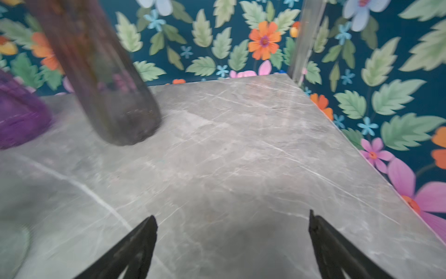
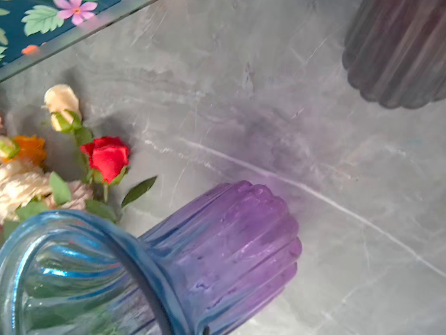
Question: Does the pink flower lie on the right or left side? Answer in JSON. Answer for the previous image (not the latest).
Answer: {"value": "right"}

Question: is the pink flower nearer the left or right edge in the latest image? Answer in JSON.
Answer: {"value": "left"}

